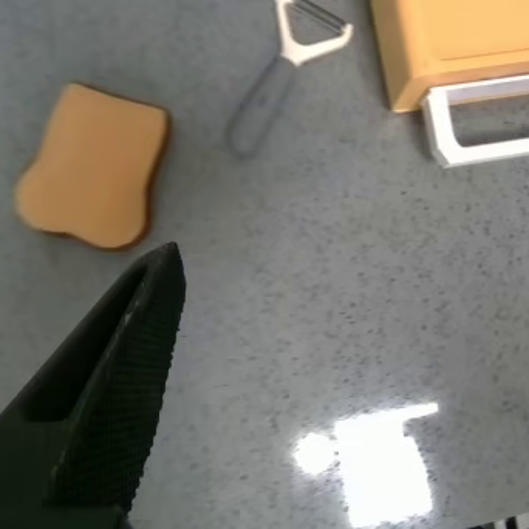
Prompt: Could you tell me the width of the bread slice at (82, 191), in centimeters? Roughly is fine. Spell it out.
Response: eight centimetres

Prompt: Find the depth of the bread slice at (82, 191). (Unit: centimeters) Roughly is fine. Spell it out.
Response: thirty-seven centimetres

Prompt: Depth reading at the peeler at (262, 107), in centimeters? Roughly is fine. Spell it out.
Response: thirty-nine centimetres

